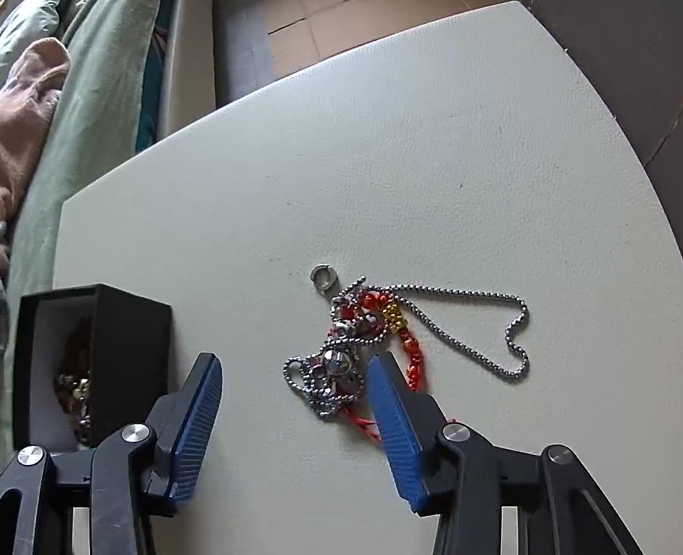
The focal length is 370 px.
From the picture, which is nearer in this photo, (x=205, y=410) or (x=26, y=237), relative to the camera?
(x=205, y=410)

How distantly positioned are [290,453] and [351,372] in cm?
5.2

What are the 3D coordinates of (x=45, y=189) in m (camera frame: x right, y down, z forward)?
(-0.333, -0.100, 0.314)

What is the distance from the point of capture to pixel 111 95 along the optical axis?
39.8 cm

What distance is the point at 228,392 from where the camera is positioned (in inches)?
7.30

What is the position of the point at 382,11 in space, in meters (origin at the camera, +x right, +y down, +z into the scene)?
(0.131, -0.694, 0.790)

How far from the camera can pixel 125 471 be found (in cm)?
5.6

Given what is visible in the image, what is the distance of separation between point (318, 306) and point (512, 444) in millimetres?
114

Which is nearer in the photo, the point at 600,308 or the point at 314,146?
the point at 600,308

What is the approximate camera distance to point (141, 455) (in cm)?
6.4

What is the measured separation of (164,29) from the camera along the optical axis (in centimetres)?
61.4

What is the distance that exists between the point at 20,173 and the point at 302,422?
46.0cm

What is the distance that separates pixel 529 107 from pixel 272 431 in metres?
0.22

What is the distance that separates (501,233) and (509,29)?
142 mm

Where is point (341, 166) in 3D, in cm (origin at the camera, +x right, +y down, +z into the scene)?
(0.1, -6.0, 19.7)

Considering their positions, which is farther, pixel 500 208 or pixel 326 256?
pixel 326 256

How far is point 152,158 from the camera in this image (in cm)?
25.3

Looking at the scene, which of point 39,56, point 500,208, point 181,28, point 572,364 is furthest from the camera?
point 181,28

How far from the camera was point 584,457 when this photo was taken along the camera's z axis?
12.2 cm

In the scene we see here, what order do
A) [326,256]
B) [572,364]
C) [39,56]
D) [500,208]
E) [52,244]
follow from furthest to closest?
[39,56] > [52,244] > [326,256] > [500,208] > [572,364]

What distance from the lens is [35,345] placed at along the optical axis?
0.624 feet

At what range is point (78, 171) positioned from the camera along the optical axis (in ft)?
1.07

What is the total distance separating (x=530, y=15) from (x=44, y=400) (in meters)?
0.43
